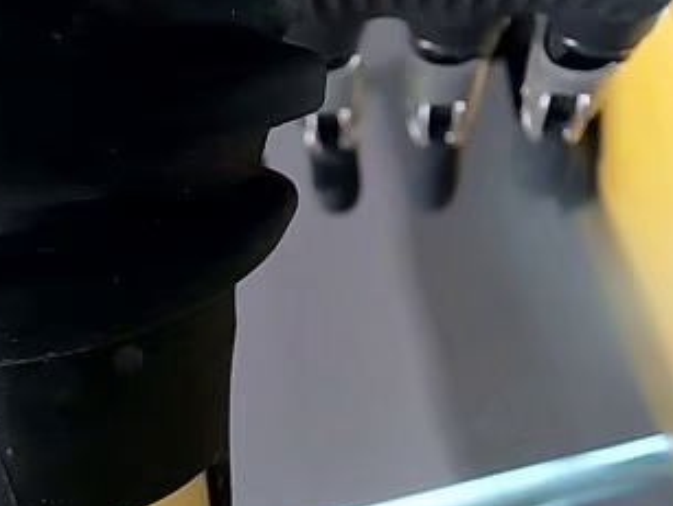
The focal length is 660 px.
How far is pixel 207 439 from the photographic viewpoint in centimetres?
8.4

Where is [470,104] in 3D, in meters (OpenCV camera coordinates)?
(0.035, -0.038, 0.174)

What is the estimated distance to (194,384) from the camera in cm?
7.8

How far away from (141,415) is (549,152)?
13.0 centimetres

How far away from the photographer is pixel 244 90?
66 millimetres

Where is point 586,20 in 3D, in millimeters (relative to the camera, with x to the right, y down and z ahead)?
(44, -40, 118)

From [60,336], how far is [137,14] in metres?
0.031

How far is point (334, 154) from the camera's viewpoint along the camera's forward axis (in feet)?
0.645

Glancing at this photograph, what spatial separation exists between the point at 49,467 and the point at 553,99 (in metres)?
0.131

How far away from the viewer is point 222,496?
93 mm

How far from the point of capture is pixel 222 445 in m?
0.089

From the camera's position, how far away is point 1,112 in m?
0.055

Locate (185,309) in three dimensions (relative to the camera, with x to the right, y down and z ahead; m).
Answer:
(-0.016, 0.006, 0.070)

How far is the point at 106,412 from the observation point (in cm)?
7.3

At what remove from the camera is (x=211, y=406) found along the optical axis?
0.083m
